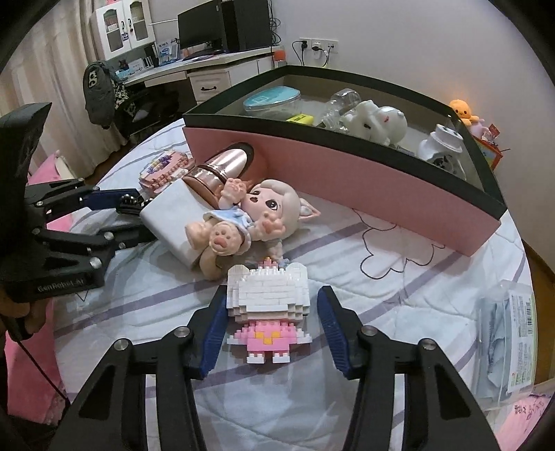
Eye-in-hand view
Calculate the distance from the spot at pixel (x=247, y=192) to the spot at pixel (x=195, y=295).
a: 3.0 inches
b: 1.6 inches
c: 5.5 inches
a
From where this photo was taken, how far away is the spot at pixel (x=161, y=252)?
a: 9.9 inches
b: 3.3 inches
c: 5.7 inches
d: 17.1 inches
c
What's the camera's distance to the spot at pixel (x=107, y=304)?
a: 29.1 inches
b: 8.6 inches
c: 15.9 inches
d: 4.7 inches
d
